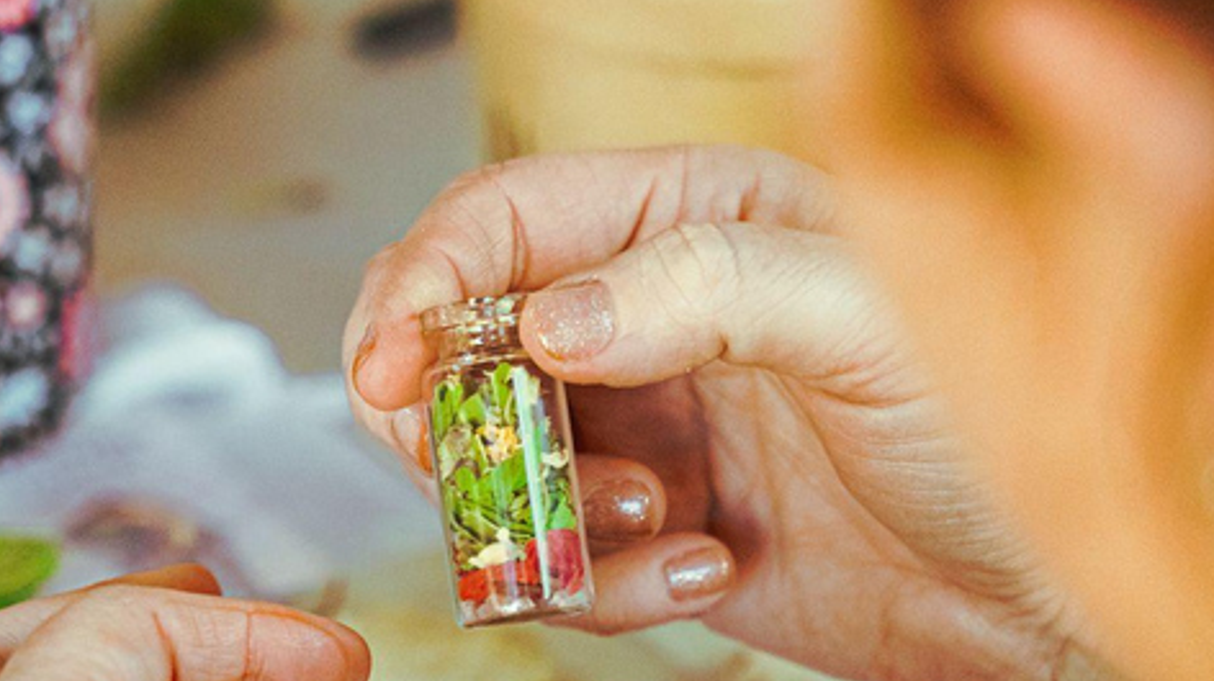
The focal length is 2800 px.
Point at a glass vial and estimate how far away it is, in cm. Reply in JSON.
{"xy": [502, 468], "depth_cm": 41.9}
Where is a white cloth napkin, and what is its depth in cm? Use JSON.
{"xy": [119, 448], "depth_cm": 62.3}
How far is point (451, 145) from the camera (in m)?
0.746
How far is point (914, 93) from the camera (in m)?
0.277
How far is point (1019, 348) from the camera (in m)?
0.281
